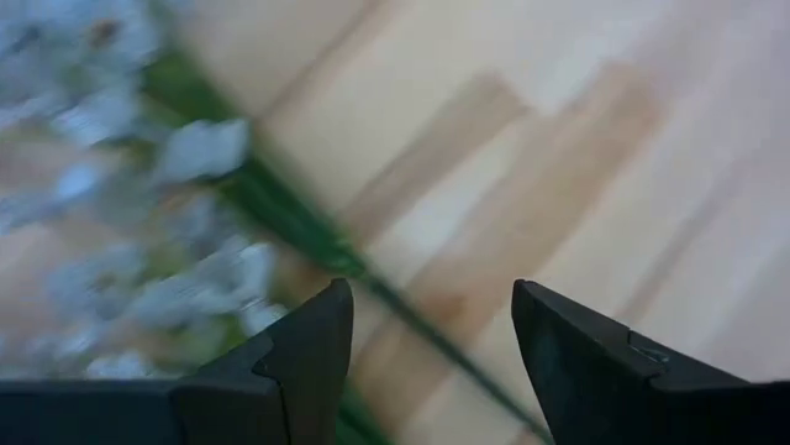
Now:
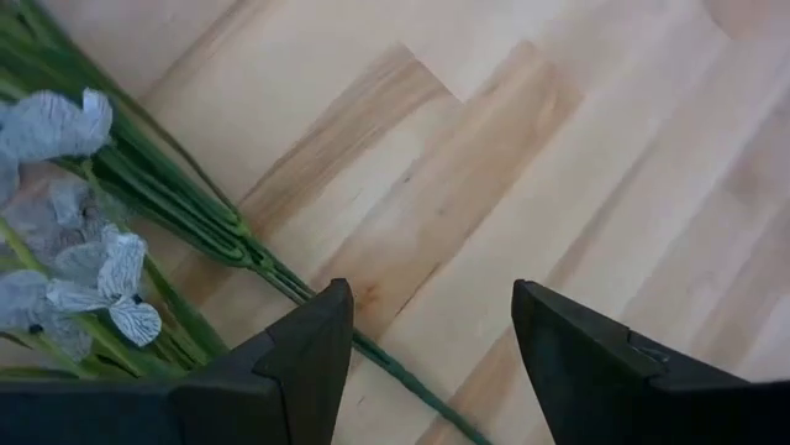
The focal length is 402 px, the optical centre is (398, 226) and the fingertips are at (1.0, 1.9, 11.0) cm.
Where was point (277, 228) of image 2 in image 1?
[372, 242]
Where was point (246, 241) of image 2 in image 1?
[348, 253]
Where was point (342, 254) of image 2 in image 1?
[431, 267]
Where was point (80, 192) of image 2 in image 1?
[214, 207]
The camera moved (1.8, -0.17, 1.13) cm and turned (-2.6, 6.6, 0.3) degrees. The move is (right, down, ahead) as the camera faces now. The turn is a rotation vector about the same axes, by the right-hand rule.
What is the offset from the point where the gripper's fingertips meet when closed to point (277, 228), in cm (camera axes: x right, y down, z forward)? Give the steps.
Same point in image 1: (372, 242)
Lens distortion: small
With the camera's turn undone = (372, 242) rotated by (2.6, -6.6, -0.3) degrees = (325, 224)
Disparity in x = 325 − 277 = 48 px
Pixels from centre = 325 − 398 = -73 px
Depth = (focal length × move right − pixels from centre × move ahead) ÷ disparity = (402 × 1.8 − (-73) × 1.13) ÷ 48 = (723.6 − (-82.49)) ÷ 48 = 806.09 ÷ 48 = 16.8 cm
Right of the camera = (x − centre x) × depth ÷ focal length = (277 − 398) × 16.8 ÷ 402 = -5.1 cm
Down from the camera = (y − centre y) × depth ÷ focal length = (228 − 226) × 16.8 ÷ 402 = 0.1 cm
Offset = (right, down, depth) − fingertips = (-5.1, 0.1, 16.8) − (1.0, 1.9, 11.0) = (-6.1, -1.8, 5.8) cm
Between the fingers? no
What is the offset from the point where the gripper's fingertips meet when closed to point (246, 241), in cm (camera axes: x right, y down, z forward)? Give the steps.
Same point in image 1: (348, 253)
Lens distortion: small
With the camera's turn undone = (348, 253) rotated by (2.6, -6.6, -0.3) degrees = (300, 235)
Disparity in x = 300 − 246 = 54 px
Pixels from centre = 300 − 398 = -98 px
Depth = (focal length × move right − pixels from centre × move ahead) ÷ disparity = (402 × 1.8 − (-98) × 1.13) ÷ 54 = (723.6 − (-110.74)) ÷ 54 = 834.34 ÷ 54 = 15.5 cm
Right of the camera = (x − centre x) × depth ÷ focal length = (246 − 398) × 15.5 ÷ 402 = -5.9 cm
Down from the camera = (y − centre y) × depth ÷ focal length = (241 − 226) × 15.5 ÷ 402 = 0.6 cm
Offset = (right, down, depth) − fingertips = (-5.9, 0.6, 15.5) − (1.0, 1.9, 11.0) = (-6.9, -1.3, 4.5) cm
Between the fingers? no
